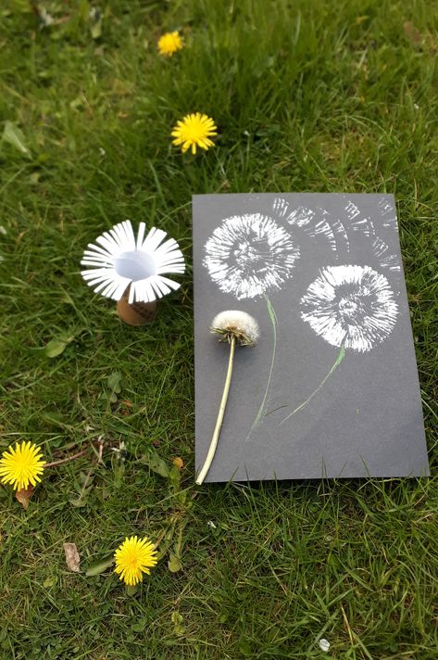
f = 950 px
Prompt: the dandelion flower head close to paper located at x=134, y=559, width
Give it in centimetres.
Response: roughly 4.3 cm

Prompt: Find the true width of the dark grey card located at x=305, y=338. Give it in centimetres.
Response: roughly 20.4 cm

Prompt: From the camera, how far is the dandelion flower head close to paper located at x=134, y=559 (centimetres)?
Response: roughly 82.8 cm

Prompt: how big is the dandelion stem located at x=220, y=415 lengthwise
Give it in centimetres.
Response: roughly 13.4 cm

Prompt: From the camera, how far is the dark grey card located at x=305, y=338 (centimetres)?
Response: roughly 90.5 cm

